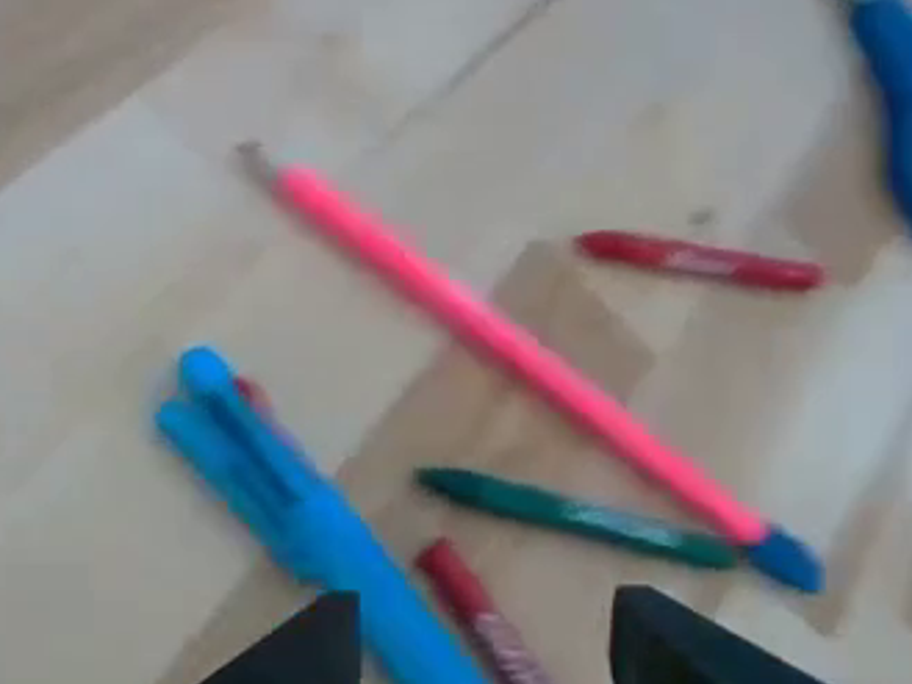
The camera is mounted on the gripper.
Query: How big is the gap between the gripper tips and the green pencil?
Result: 10.8 cm
